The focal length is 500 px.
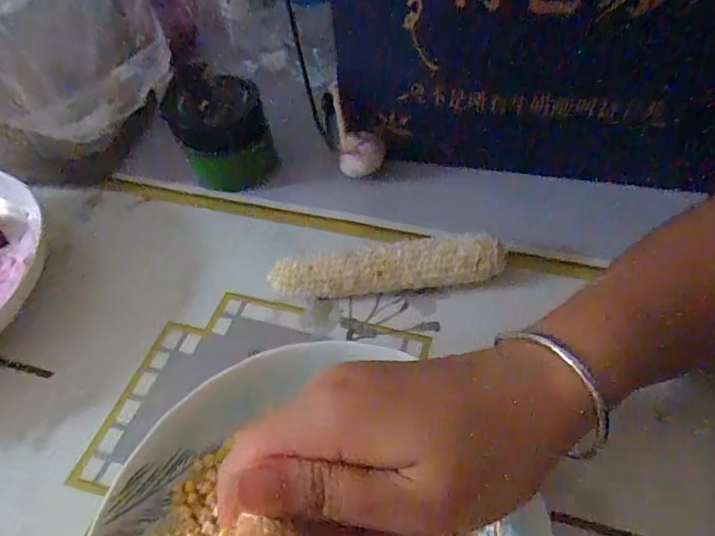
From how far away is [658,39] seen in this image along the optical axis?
0.288 meters

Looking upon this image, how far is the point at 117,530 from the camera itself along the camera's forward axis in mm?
232

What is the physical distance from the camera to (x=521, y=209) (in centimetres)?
42.7

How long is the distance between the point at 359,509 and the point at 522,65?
28.4cm

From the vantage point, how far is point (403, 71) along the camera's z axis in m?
0.347

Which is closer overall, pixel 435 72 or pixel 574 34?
pixel 574 34

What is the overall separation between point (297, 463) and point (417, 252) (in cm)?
18.3

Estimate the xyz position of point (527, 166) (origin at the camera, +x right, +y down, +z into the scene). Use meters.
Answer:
(0.138, -0.082, 0.393)

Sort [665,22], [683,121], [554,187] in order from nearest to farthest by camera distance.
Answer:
[665,22]
[683,121]
[554,187]

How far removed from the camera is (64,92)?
35.2 centimetres

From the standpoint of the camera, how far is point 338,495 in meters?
0.161

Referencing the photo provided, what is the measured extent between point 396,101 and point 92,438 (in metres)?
0.302

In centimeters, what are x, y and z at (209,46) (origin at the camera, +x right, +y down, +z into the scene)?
(-15.7, -23.6, 53.8)

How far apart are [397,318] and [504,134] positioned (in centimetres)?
16.6

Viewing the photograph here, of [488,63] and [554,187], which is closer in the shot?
[488,63]

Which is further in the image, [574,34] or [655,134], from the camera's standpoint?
[655,134]

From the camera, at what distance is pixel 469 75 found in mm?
332

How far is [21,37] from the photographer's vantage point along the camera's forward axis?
1.090 feet

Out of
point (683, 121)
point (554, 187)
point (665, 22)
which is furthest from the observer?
point (554, 187)

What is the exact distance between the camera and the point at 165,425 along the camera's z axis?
0.826 feet

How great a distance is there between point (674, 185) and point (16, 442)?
0.483 metres

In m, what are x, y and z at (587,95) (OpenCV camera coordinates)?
(0.156, -0.117, 0.328)

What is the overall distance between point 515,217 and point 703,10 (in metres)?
0.200
